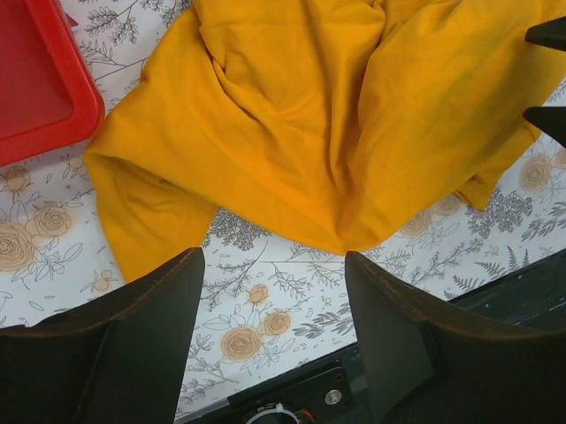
Cropping away the half of the image without the part of the red bowl located at (x=51, y=106), which half would be kept, left or right?
Left
If x were measured leftward from the right edge, which of the red bowl located at (x=51, y=106) and the image centre would have the higher x, the object or the centre?
The object
